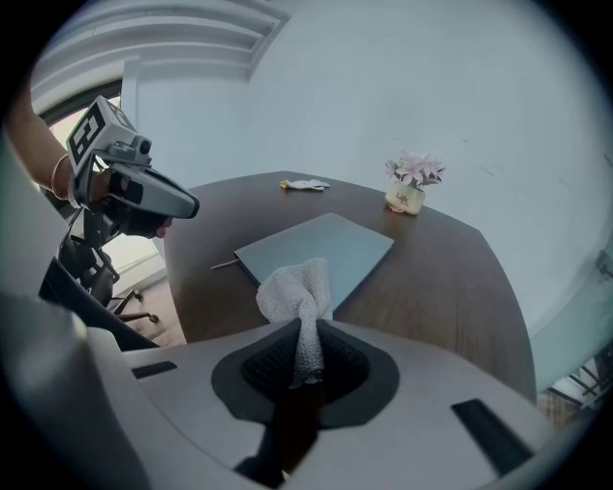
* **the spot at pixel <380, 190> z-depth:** 667 millimeters
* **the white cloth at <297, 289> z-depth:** 128 millimeters
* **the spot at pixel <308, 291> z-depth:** 128 millimeters
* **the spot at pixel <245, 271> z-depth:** 188 millimeters
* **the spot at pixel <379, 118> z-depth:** 521 millimeters
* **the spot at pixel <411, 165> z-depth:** 323 millimeters
